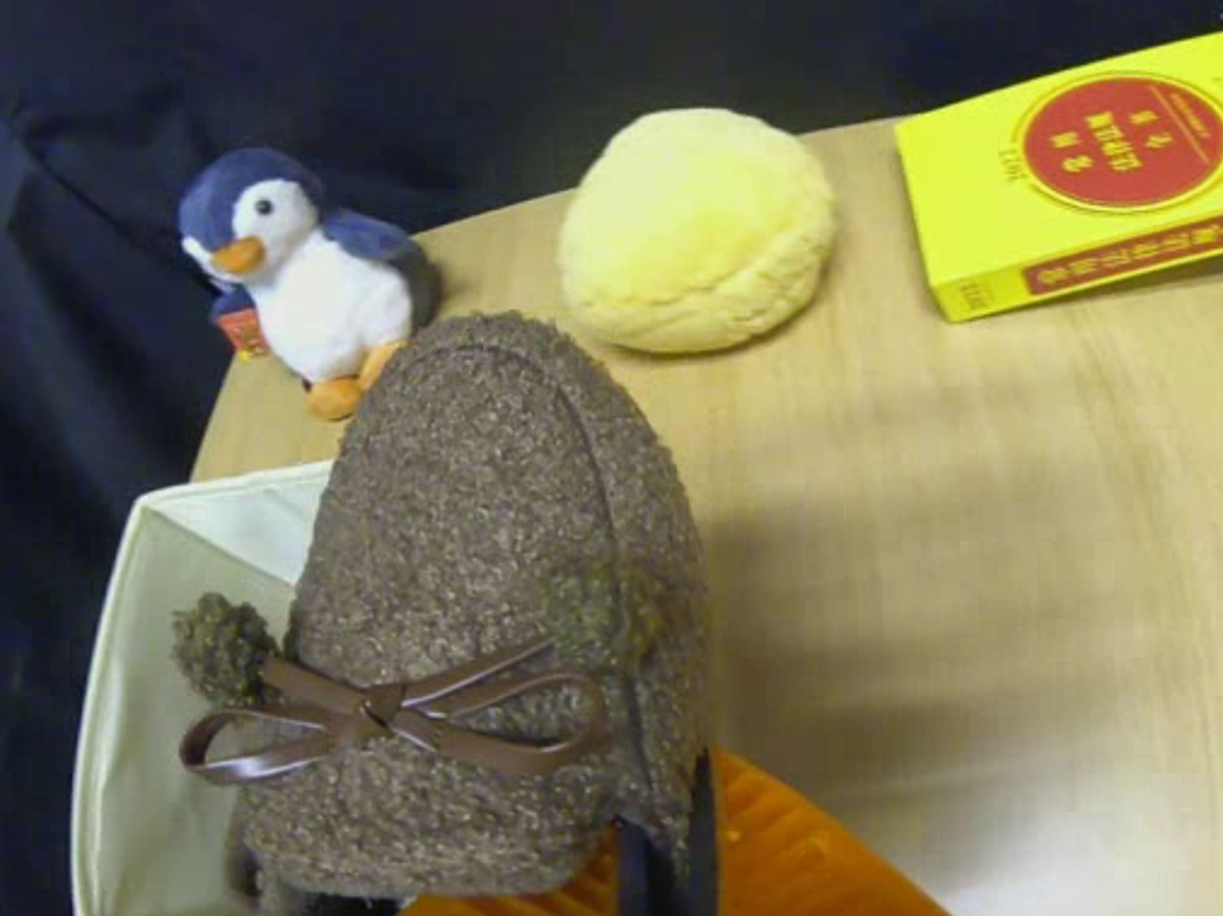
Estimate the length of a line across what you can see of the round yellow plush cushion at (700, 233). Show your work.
Real size ≈ 16.3 cm
Edges: (557, 233), (839, 233)
Size in the image = 839 − 557 = 282 px
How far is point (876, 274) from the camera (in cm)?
49.0
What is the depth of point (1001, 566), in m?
0.368
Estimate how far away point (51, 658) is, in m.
0.715
